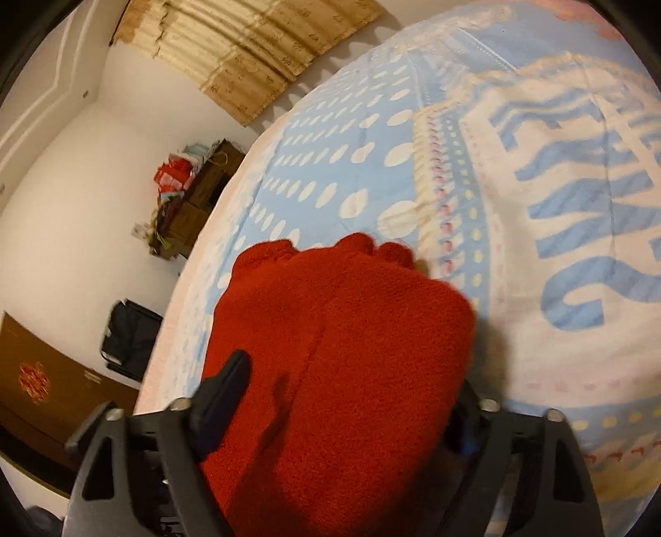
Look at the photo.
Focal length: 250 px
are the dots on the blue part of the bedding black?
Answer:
no, they're white
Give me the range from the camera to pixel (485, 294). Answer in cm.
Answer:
Somewhere near 9.3 cm.
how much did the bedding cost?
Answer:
i can't tell its price from a photo.
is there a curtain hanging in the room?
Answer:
yes, there is
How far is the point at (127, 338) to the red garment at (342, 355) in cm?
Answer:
I'd say 225.4 cm.
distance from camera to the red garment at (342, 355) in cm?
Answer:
It's 9.4 cm away.
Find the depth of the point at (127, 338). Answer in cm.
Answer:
Its depth is about 153.9 cm.
